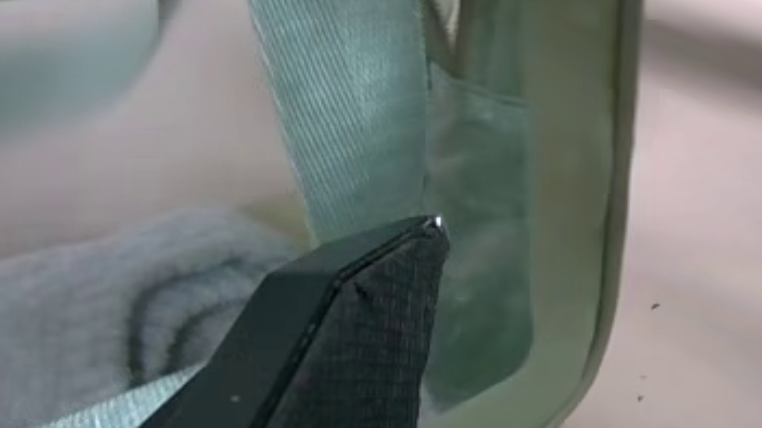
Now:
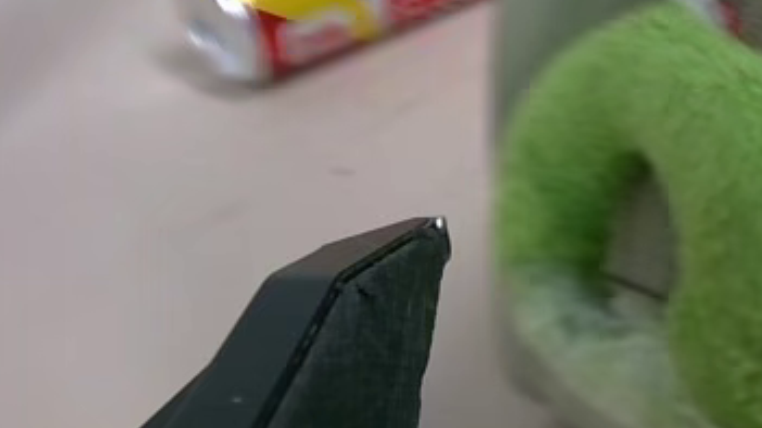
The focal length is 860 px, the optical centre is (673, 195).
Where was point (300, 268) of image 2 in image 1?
on the gripper
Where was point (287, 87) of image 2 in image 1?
out of view
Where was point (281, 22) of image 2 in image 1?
out of view
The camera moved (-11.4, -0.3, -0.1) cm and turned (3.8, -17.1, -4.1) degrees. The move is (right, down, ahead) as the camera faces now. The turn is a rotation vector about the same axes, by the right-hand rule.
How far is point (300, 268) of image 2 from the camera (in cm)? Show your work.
Same point in image 1: it moves with the camera, so can't triangulate
Depth by eye ≈ 8.1 cm
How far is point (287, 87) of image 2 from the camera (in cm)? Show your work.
Same point in image 1: out of view, so can't triangulate
Depth by eye ≈ 34.7 cm
